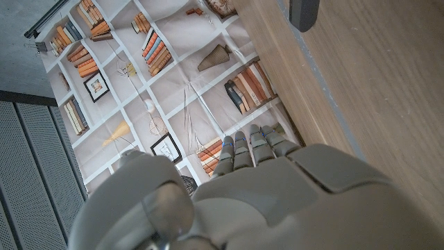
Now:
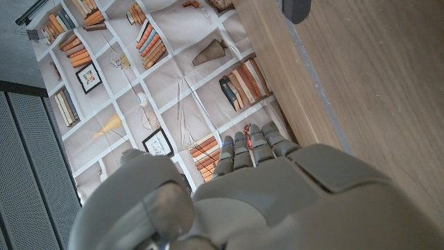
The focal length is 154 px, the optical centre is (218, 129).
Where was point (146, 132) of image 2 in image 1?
[154, 138]
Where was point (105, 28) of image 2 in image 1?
[111, 37]
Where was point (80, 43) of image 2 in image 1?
[87, 53]
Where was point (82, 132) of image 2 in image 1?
[92, 140]
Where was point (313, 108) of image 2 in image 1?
[321, 110]
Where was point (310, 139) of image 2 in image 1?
[318, 141]
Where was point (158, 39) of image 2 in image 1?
[163, 46]
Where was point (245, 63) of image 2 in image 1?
[250, 67]
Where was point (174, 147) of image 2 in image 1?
[182, 151]
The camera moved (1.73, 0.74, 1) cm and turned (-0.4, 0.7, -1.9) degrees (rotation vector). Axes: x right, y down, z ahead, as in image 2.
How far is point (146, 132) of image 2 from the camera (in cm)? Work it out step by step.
In image 1: (154, 138)
Lens distortion: small
Corrected for the turn = (154, 138) rotated by (0.4, -0.7, 1.9) degrees = (152, 135)
Shift in x = 152 − 146 = 6 px, too small to triangulate
Estimated depth ≈ 57.6 cm
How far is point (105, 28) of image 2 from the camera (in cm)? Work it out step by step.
In image 1: (111, 37)
Lens distortion: small, but non-square pixels can throw off triangulation
Estimated depth ≈ 62.9 cm
